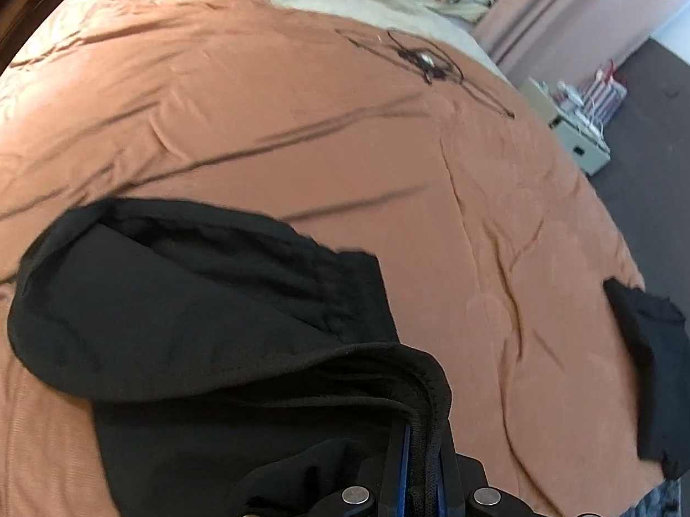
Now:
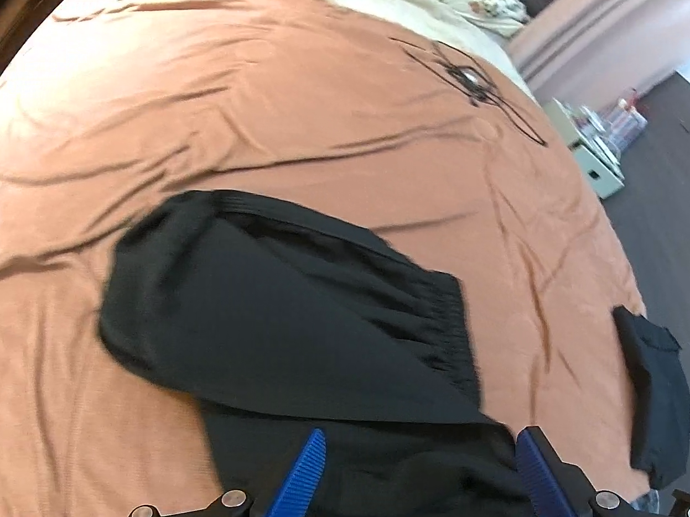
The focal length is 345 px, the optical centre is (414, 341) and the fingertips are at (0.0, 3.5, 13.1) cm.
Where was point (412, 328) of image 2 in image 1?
[315, 316]
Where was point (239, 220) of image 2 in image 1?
[139, 226]
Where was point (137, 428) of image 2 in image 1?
[56, 445]
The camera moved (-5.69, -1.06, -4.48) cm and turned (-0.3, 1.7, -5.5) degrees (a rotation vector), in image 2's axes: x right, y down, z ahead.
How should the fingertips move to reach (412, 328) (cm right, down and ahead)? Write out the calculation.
Match in image 1: (315, 316)
Lens distortion: small
With the camera's turn undone = (315, 316) rotated by (0.3, -1.7, 5.5) degrees = (307, 304)
Parallax in x = 307 − 412 = -105 px
Pixels from centre = 307 − 414 = -107 px
Depth = (focal length × move right − pixels from centre × move ahead) / parallax = (345 × (-5.69) − (-107) × (-4.48)) / (-105) = (-1963.05 − 479.36) / (-105) = -2442.41 / (-105) = 23.3 cm
Right of the camera = (x − centre x) × depth / focal length = (412 − 414) × 23.3 / 345 = -0.1 cm
Down from the camera = (y − centre y) × depth / focal length = (328 − 341) × 23.3 / 345 = -0.9 cm
Offset = (right, down, depth) − fingertips = (-0.1, -0.9, 23.3) − (0.0, 3.5, 13.1) = (-0.1, -4.4, 10.2) cm
If I closed now, would that point be between the fingertips? no
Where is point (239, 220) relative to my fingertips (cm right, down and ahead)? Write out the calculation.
Match in image 1: (139, 226)
Lens distortion: too large to triangulate
Depth ≈ 19.0 cm
Right of the camera ≈ -11.2 cm
Down from the camera ≈ -7.7 cm
Offset = (right, down, depth) − fingertips = (-11.2, -7.7, 19.0) − (0.0, 3.5, 13.1) = (-11.2, -11.2, 5.9) cm
If I closed now, would that point be between the fingertips? no
